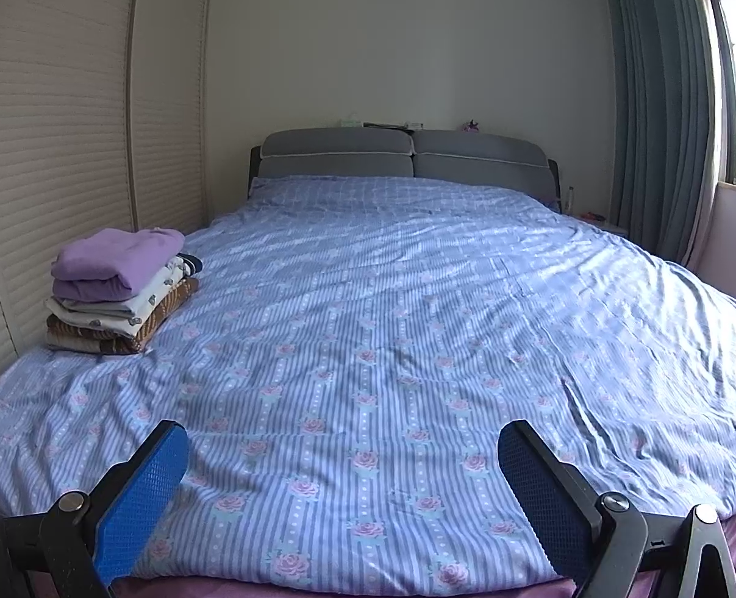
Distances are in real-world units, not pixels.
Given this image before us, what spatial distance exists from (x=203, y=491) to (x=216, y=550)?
0.07 metres

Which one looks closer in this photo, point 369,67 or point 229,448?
point 229,448

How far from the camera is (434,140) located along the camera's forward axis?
83.30 inches

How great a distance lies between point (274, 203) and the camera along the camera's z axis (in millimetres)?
1648

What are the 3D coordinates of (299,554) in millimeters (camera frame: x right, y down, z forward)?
(-42, 166, 200)

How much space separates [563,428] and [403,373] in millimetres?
201

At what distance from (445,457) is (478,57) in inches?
102.19

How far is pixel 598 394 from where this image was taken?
0.40 m

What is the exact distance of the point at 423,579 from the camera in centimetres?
19.5

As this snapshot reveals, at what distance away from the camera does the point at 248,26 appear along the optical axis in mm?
1980

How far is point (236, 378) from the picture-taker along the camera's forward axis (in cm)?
41.6

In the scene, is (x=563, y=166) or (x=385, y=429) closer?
(x=385, y=429)

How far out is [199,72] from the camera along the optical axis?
202.0 cm

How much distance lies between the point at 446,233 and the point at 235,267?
59.1 cm

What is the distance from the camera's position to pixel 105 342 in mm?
457

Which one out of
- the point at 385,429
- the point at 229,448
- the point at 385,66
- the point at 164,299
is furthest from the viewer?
the point at 385,66

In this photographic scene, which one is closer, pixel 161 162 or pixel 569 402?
pixel 569 402

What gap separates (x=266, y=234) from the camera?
1.00m

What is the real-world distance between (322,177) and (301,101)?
715mm

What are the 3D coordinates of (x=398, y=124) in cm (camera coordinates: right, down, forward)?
(21.3, -114.5, 226.2)

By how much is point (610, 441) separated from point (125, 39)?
2148 millimetres

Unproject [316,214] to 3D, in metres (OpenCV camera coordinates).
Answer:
(-0.193, -0.322, 1.385)

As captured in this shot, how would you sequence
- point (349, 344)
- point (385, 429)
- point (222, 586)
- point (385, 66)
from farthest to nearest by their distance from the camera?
point (385, 66) > point (349, 344) > point (385, 429) > point (222, 586)
